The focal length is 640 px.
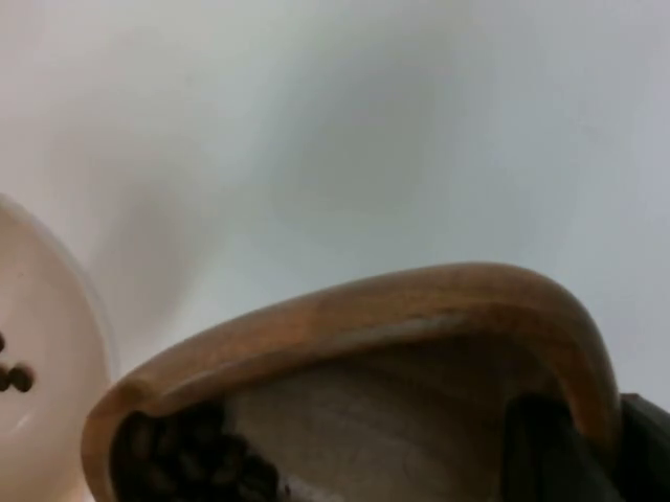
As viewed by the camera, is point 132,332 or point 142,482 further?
point 132,332

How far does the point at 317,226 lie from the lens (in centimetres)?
34.2

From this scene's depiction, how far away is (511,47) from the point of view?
356 millimetres

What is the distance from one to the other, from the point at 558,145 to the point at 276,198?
0.157 m

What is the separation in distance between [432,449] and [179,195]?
24.8cm

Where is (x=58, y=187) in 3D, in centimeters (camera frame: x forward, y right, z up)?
(33.5, -14.3, 4.3)

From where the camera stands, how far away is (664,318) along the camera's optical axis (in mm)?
350

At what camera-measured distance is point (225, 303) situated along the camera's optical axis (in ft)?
1.105

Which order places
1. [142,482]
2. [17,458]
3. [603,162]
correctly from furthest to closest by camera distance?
[603,162]
[17,458]
[142,482]

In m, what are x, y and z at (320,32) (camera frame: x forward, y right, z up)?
(0.350, -0.007, 0.129)

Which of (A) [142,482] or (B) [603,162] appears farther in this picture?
(B) [603,162]

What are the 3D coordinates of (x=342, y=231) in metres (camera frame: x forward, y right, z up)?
(0.343, 0.005, 0.020)

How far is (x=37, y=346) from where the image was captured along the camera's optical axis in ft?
1.084

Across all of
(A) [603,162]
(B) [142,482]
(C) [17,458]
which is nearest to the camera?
(B) [142,482]

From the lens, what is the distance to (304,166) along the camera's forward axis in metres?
0.344

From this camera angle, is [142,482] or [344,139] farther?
[344,139]

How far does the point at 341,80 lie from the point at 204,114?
7.6 centimetres

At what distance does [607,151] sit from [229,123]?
0.207 meters

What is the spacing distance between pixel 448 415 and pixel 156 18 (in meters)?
0.299

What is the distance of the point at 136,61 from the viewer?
0.343 m

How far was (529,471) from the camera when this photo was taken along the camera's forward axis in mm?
95

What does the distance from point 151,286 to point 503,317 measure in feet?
0.866

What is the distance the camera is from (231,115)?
0.344m
